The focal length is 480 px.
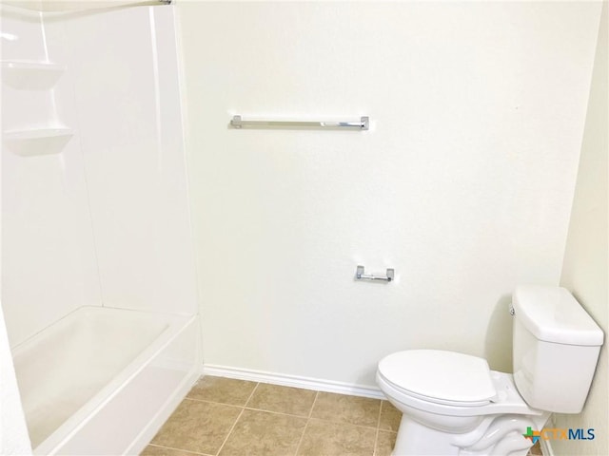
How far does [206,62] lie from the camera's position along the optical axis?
1985 millimetres

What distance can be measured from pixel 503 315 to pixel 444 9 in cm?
122

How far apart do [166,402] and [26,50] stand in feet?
5.24

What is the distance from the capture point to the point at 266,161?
2.03 meters

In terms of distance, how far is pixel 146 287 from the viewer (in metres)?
2.29

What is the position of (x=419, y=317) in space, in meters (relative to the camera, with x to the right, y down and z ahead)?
(0.49, 0.39, 2.05)

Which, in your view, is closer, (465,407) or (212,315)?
(465,407)

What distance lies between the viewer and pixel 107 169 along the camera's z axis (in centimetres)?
217

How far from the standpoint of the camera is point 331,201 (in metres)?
2.01

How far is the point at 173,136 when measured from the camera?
206 centimetres

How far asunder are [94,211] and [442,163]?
1589mm

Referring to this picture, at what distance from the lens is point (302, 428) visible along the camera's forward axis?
6.58 ft

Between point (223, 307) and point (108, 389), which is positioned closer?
point (108, 389)

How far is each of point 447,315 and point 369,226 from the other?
1.65ft

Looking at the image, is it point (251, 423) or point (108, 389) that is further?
point (251, 423)

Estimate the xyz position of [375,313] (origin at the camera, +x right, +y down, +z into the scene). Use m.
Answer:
(0.31, 0.38, 2.10)

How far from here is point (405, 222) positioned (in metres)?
1.96

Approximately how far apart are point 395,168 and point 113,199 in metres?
1.29

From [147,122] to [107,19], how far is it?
17.5 inches

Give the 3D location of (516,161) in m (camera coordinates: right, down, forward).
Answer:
(0.80, -0.25, 1.79)

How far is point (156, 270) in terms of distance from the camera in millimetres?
2250
